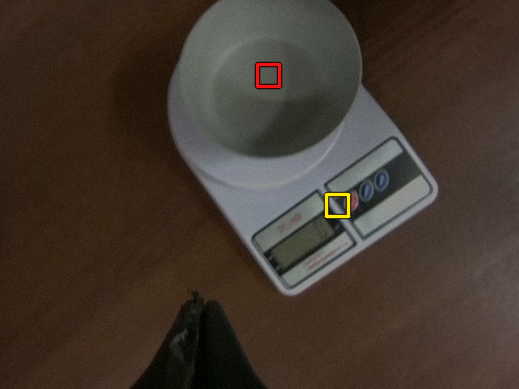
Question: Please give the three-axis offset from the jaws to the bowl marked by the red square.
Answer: right by 47 mm, up by 36 mm, forward by 219 mm

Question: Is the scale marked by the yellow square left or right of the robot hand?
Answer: right

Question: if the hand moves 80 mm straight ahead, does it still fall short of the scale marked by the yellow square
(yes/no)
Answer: yes

